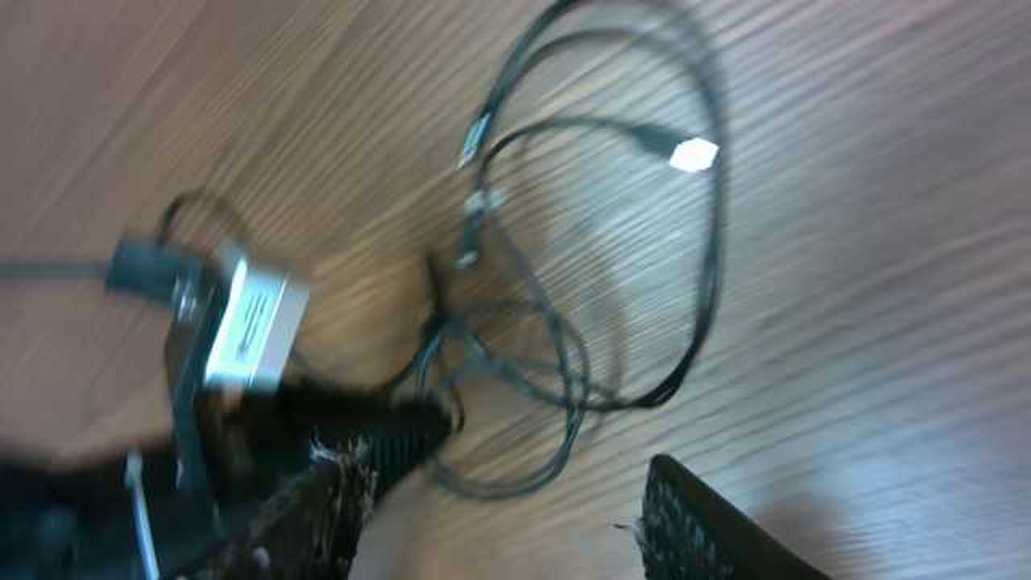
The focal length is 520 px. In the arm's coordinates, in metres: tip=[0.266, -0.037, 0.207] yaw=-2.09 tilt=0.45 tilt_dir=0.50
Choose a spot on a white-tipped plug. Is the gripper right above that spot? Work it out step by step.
White-tipped plug: pixel (696, 152)
Going straight down, the gripper lands at: (661, 279)
Offset right in the picture ~ 0.015 m
Offset up in the picture ~ 0.069 m
Picture right, in the arm's axes = (cos(yaw), sin(yaw)) = (cos(-2.09), sin(-2.09)) = (-0.496, -0.868)
Picture up, in the arm's axes = (-sin(yaw), cos(yaw)) = (0.868, -0.496)
Move = offset right * picture right + offset up * picture up = 0.015 * (-0.496, -0.868) + 0.069 * (0.868, -0.496) = (0.052, -0.047) m
Target = tip + move = (0.266, -0.037) + (0.052, -0.047) = (0.318, -0.084) m
Distance to move = sqrt(0.052**2 + (-0.047)**2) = 0.070 m
Lined up (within 0.02 m)? 0.070 >= 0.02, so no
